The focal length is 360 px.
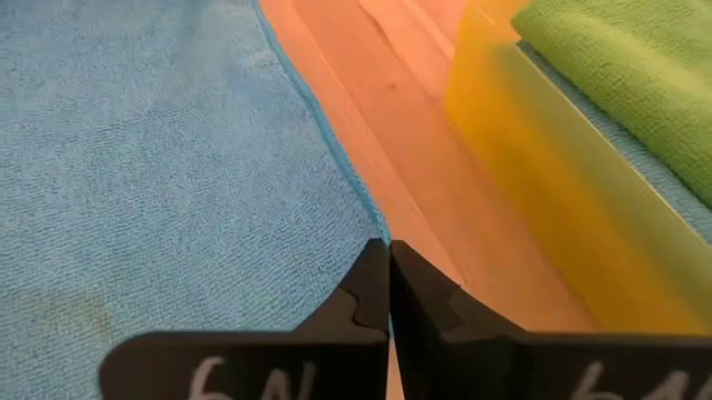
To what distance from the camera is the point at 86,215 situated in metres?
0.161

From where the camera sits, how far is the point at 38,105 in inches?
7.37

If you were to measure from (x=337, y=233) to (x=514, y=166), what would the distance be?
98 mm

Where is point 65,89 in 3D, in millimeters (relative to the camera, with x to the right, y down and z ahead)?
(-160, -61, 194)

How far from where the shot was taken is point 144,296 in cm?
14.8

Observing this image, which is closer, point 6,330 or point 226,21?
point 6,330

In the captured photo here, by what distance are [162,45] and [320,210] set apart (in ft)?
0.490

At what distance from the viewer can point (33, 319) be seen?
138mm

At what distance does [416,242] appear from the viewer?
0.175 meters

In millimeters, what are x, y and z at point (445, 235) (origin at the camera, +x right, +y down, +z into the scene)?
(44, 17, 179)

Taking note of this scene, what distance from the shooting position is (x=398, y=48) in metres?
0.246

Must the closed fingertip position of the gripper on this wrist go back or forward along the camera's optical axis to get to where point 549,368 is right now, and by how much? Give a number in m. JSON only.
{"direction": "back", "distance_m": 0.075}

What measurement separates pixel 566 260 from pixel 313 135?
14.2 centimetres

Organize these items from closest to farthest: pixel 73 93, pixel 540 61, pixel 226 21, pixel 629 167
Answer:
1. pixel 629 167
2. pixel 540 61
3. pixel 73 93
4. pixel 226 21

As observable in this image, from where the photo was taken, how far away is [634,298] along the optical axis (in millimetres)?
146

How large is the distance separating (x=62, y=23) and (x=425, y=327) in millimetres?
278

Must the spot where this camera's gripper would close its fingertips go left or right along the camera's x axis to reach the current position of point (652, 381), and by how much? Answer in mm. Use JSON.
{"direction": "right", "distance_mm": 18}

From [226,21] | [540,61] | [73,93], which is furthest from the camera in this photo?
[226,21]

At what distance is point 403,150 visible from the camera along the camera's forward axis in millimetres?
202

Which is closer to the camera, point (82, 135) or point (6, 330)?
point (6, 330)

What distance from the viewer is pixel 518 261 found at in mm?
177

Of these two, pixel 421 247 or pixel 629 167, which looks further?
pixel 421 247

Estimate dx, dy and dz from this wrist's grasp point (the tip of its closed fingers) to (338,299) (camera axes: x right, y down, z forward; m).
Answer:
(-0.014, 0.000, -0.041)

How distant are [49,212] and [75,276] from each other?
36mm

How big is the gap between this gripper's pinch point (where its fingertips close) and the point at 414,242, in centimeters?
6.8

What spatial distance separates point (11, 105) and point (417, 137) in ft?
0.709

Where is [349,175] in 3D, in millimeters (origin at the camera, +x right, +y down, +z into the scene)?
(-4, -13, 183)
